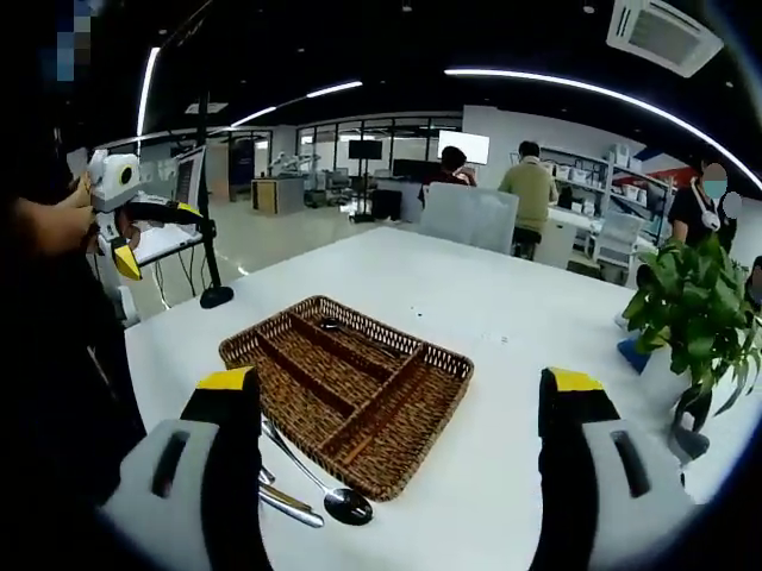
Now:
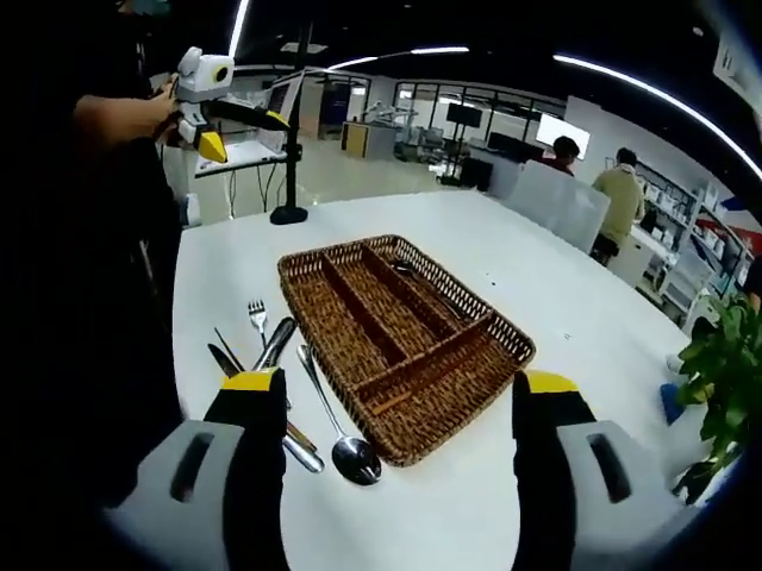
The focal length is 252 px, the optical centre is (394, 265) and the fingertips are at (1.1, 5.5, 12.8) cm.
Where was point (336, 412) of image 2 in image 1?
[314, 472]
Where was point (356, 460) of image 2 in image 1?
[346, 506]
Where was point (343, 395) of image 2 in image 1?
[313, 456]
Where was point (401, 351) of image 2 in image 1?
[349, 404]
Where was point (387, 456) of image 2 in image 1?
[370, 495]
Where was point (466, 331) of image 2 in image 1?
[402, 369]
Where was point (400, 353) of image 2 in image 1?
[349, 406]
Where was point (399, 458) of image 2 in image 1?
[381, 494]
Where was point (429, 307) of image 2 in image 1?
[362, 357]
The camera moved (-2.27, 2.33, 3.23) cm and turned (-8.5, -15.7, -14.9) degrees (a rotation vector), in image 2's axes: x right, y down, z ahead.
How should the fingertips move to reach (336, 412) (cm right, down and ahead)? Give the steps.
Match in image 1: (314, 472)
Lens distortion: too large to triangulate
Depth by eye ≈ 24.7 cm
Right of the camera ≈ -6.6 cm
Down from the camera ≈ 16.9 cm
From the fingertips = (right, down, depth) - fingertips = (-6.6, 16.9, 24.7) - (1.1, 5.5, 12.8) = (-7.7, 11.4, 11.9) cm
If I closed now, would that point be between the fingertips? no
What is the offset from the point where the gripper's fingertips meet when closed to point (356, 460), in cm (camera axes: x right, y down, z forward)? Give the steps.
Match in image 1: (346, 506)
Lens distortion: too large to triangulate
Depth by eye ≈ 18.5 cm
Right of the camera ≈ -3.6 cm
Down from the camera ≈ 18.8 cm
From the fingertips = (right, down, depth) - fingertips = (-3.6, 18.8, 18.5) - (1.1, 5.5, 12.8) = (-4.7, 13.3, 5.7) cm
If I closed now, would that point be between the fingertips? no
